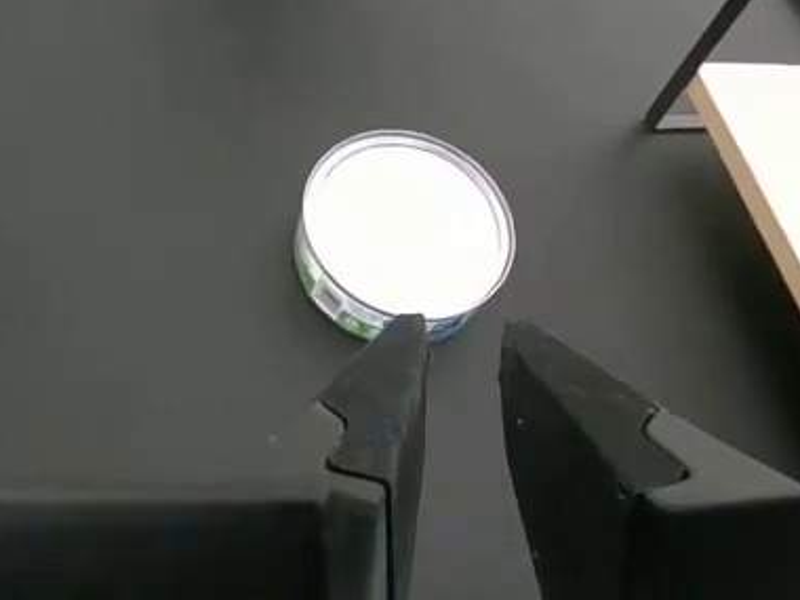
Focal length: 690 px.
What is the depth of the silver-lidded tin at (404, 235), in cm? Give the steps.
Physical size ≈ 8.6 cm
Edges: (295, 235), (514, 235)
Size in pixels = 514 - 295 = 219 px
Distance from the camera = focal length × physical size / size in pixels = 690 × 8.6 / 219 = 27.1 cm
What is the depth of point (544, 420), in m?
0.08
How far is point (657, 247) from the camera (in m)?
0.34
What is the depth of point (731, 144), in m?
0.33
